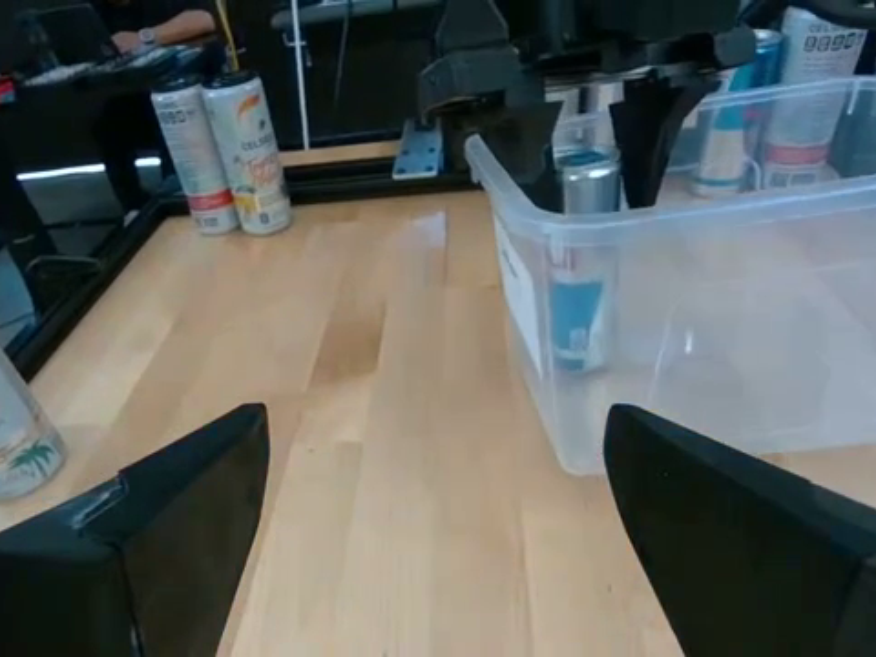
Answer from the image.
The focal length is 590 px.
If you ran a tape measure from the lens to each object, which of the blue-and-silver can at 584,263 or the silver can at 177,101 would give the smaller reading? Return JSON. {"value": "the blue-and-silver can"}
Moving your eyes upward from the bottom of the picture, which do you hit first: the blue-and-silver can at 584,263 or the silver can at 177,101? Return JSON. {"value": "the blue-and-silver can"}
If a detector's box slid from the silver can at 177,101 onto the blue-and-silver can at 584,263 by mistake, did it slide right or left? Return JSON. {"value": "right"}
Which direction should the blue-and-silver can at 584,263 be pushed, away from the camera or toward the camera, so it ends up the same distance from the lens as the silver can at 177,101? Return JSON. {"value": "away from the camera"}
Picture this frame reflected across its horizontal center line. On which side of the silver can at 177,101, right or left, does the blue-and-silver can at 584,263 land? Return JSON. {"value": "right"}
